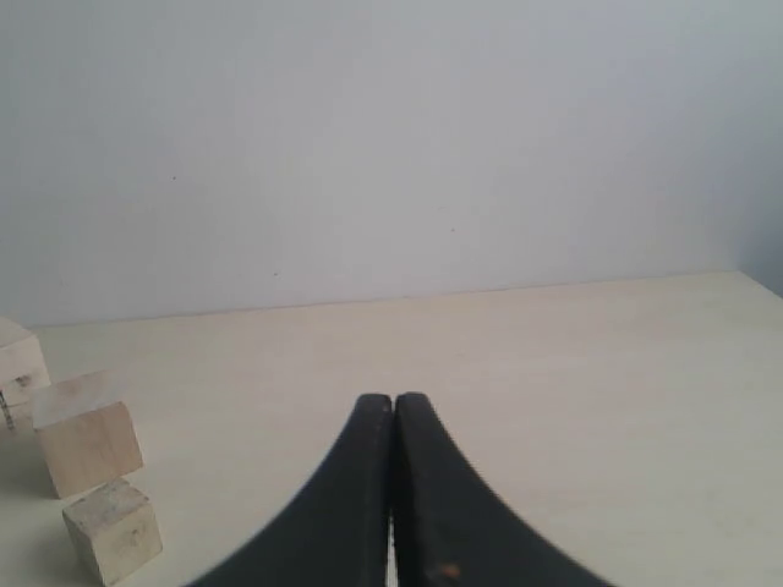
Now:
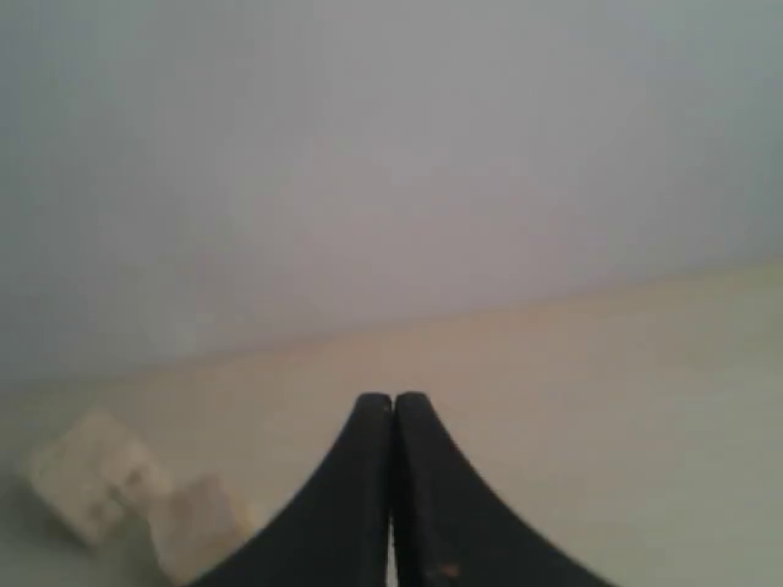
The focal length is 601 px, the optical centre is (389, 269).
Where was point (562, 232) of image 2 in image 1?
[455, 225]
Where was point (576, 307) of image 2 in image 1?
[465, 298]
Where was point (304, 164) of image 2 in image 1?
[235, 121]
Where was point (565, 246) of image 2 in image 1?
[458, 240]
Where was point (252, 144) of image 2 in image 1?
[192, 94]
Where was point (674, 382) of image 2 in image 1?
[540, 343]
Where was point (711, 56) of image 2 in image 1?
[574, 78]
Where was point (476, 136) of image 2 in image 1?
[387, 118]
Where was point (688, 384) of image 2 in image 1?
[551, 344]
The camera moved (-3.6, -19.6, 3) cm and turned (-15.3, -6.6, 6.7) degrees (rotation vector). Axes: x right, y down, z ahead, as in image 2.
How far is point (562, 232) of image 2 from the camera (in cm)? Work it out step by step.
Match in image 1: (455, 225)
Lens distortion: small
Without the rotation = (455, 225) rotated by (15.3, 6.6, -6.7) degrees = (517, 41)
Parallax in y = 41 - 232 = -191 px
Pixels from centre = 41 - 269 = -228 px
Depth = (focal length * move down - pixels from centre * move ahead) / parallax = (601 * (-19.6) - (-228) * 3) / (-191) = (-11779.6 - (-684)) / (-191) = -11095.6 / (-191) = 58.1 cm
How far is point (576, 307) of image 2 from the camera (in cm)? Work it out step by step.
Match in image 1: (465, 298)
Lens distortion: small
Without the rotation = (465, 298) rotated by (15.3, 6.6, -6.7) degrees = (533, 120)
Parallax in y = 120 - 307 = -187 px
Pixels from centre = 120 - 269 = -149 px
Depth = (focal length * move down - pixels from centre * move ahead) / parallax = (601 * (-19.6) - (-149) * 3) / (-187) = (-11779.6 - (-447)) / (-187) = -11332.6 / (-187) = 60.6 cm
